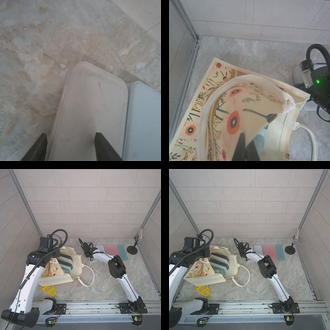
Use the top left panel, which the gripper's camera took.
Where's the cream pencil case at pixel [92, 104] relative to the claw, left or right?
Looks like right.
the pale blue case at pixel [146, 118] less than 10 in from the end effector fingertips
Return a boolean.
True
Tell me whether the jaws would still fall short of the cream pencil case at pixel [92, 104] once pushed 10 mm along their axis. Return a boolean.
True
